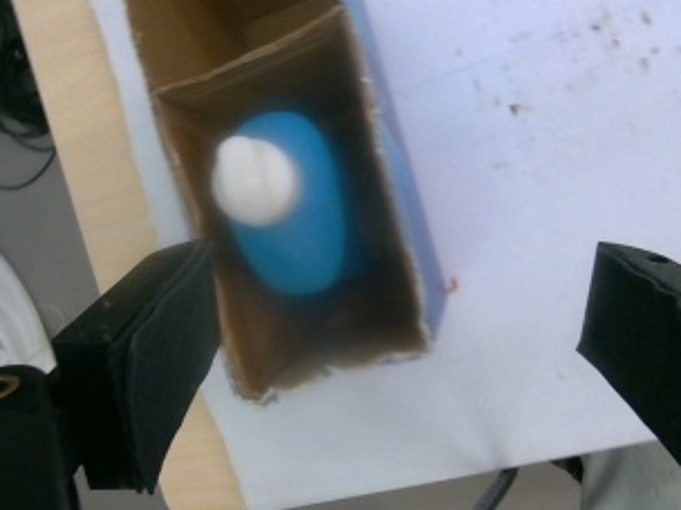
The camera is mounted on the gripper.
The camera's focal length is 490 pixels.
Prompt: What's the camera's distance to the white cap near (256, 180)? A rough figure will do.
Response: About 18 centimetres from the camera.

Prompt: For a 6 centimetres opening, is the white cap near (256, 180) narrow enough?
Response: yes

